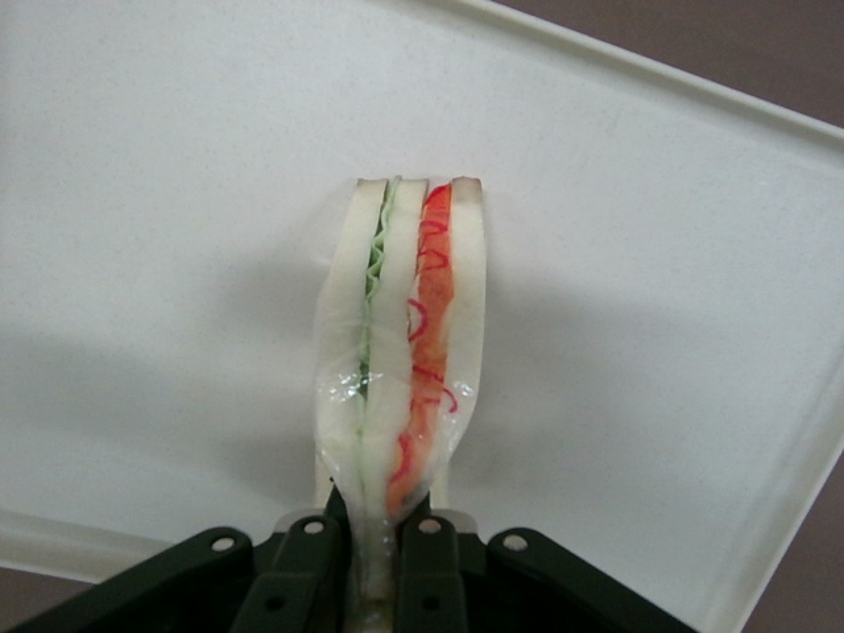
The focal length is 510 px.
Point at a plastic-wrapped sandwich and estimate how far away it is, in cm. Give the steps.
Location: (400, 319)
Opposite edges: (315, 388), (476, 394)
Apparent span = sqrt((476 - 315)^2 + (394 - 388)^2) = 161 px
True span: about 4.4 cm
Depth = focal length * true span / apparent span = 510 * 4.4 / 161 = 13.9 cm
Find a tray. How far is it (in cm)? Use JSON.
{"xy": [189, 141], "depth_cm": 18.8}
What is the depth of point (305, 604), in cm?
8.6
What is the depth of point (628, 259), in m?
0.207
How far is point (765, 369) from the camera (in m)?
0.223
